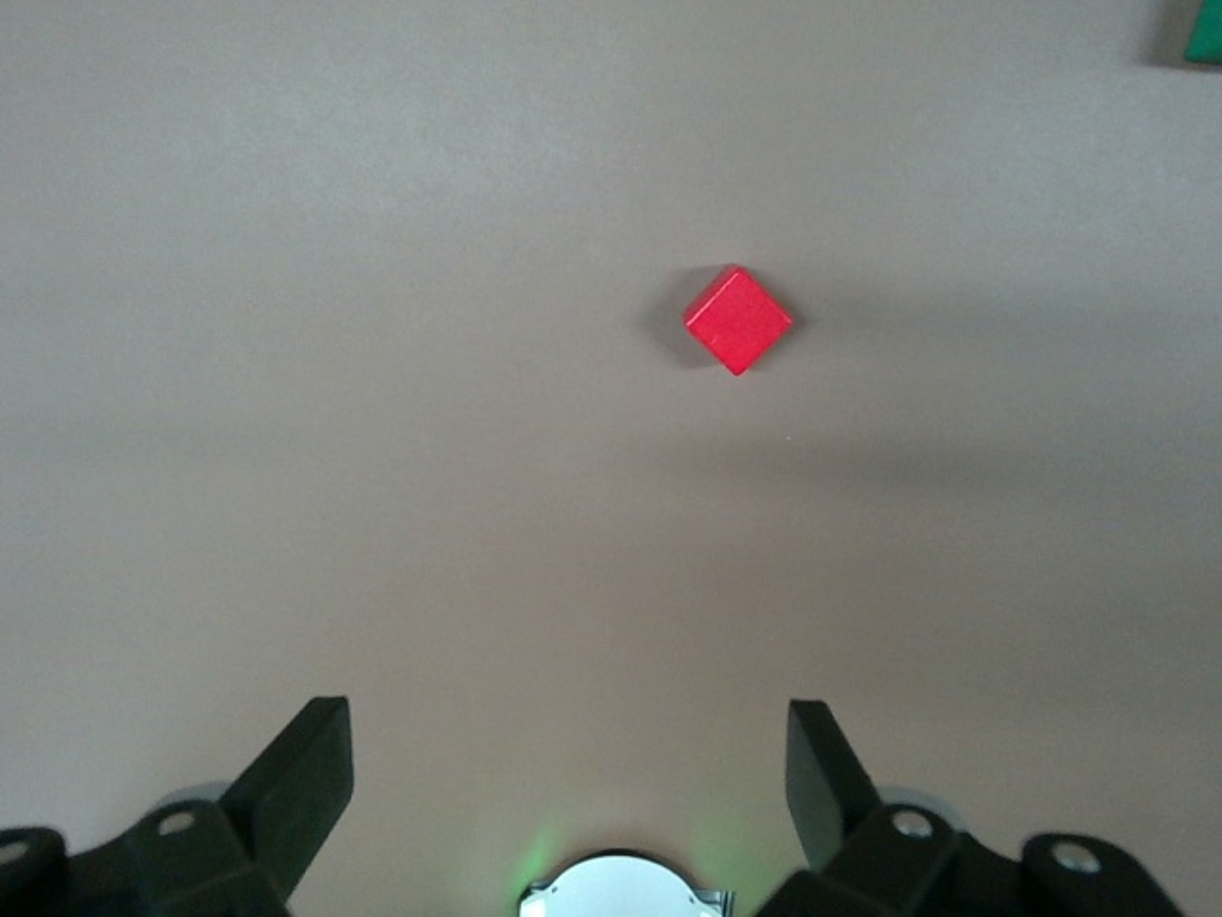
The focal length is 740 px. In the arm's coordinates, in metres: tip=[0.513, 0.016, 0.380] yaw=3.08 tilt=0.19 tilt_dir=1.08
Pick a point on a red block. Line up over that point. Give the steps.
Red block: pixel (736, 319)
Going straight down, the gripper lands at: (643, 416)
Offset right in the picture ≈ 0.061 m
Offset up in the picture ≈ 0.072 m
Picture right, in the arm's axes = (cos(yaw), sin(yaw)) = (cos(3.08), sin(3.08)) = (-0.998, 0.062)
Picture up, in the arm's axes = (-sin(yaw), cos(yaw)) = (-0.062, -0.998)
Move = offset right × picture right + offset up × picture up = 0.061 × (-0.998, 0.062) + 0.072 × (-0.062, -0.998) = (-0.065, -0.068) m
Goal = tip + move = (0.513, 0.016) + (-0.065, -0.068) = (0.448, -0.052) m
Length of the move = √((-0.065)² + (-0.068)²) = 0.094 m
Lined up before the move (within 0.02 m)? 0.094 ≥ 0.02, so no
